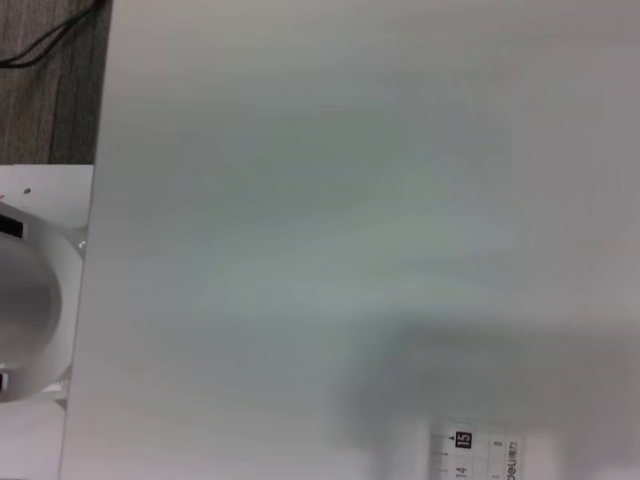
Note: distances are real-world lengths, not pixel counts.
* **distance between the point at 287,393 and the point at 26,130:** 1.042 metres.
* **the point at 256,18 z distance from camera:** 0.250 metres.
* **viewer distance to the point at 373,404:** 0.216 metres.
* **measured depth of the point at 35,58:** 1.110 metres.
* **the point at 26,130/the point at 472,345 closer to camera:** The point at 472,345.
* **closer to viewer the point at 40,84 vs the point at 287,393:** The point at 287,393.
